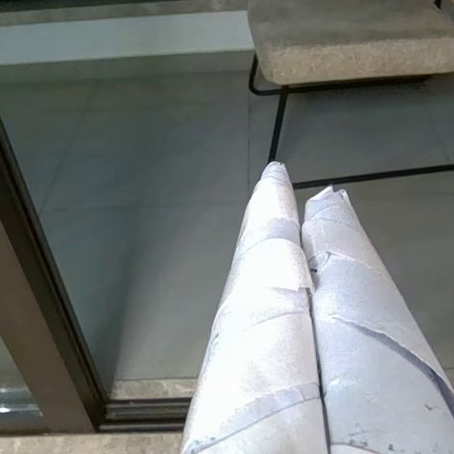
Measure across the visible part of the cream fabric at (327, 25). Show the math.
Real size ≈ 52.5 cm
Edge pixels: (251, 31), (447, 16)
Size in pixels = sqrt((447 - 251)^2 + (31 - 16)^2) = 197 px
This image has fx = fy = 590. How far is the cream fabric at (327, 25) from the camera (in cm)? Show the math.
Depth = focal length * real size / size in pixels = 590 * 52.5 / 197 = 157.2 cm
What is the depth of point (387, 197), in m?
1.633
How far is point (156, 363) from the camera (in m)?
1.282
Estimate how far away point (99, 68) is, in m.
2.247
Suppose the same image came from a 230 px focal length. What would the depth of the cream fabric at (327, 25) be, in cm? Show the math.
Depth = focal length * real size / size in pixels = 230 * 52.5 / 197 = 61.3 cm
